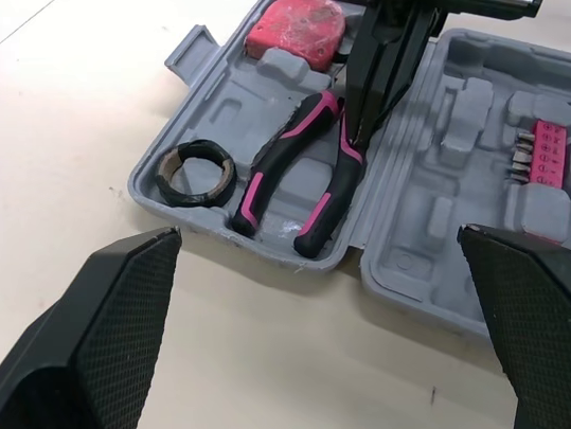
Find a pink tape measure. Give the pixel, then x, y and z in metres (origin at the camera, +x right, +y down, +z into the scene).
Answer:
[298, 25], at (0.008, -0.130, 0.282)

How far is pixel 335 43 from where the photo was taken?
27.5cm

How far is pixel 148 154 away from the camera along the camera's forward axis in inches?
9.18

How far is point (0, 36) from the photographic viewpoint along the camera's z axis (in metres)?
0.34

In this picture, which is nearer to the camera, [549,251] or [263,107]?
[549,251]

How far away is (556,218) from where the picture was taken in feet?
0.65

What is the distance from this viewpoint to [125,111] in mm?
281

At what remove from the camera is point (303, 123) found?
0.777 ft

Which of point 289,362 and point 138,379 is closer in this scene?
point 138,379

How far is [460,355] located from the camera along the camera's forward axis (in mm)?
186

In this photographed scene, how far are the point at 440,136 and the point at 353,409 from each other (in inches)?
5.96

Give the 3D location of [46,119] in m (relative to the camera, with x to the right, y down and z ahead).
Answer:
(-0.165, -0.065, 0.282)

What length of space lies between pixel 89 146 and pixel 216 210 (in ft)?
0.36

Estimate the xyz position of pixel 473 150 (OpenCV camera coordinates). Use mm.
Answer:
(105, -36, 230)

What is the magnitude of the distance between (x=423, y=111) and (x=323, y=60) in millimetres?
75

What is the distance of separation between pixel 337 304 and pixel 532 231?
100 mm

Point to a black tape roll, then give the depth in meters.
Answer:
(197,172), 0.239 meters

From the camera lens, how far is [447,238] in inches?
8.15

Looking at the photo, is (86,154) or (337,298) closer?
(337,298)
